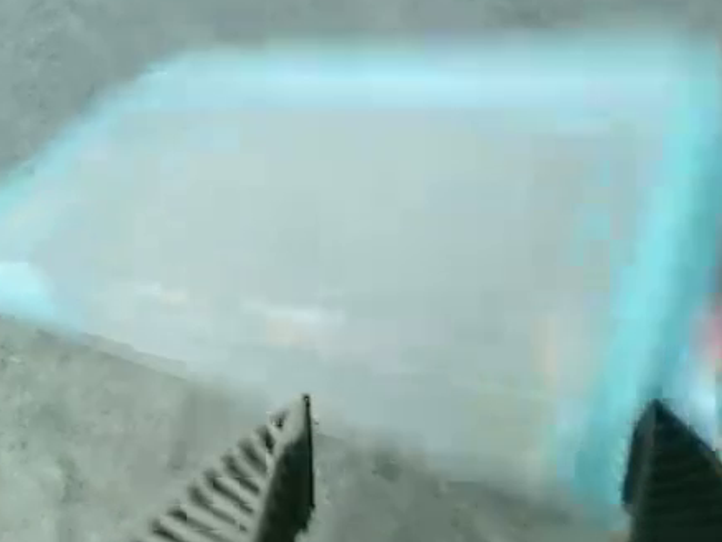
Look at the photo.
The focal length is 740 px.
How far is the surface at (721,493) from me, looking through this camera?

~93 millimetres

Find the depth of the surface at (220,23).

~315 millimetres

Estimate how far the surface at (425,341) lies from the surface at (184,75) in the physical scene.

~154 millimetres

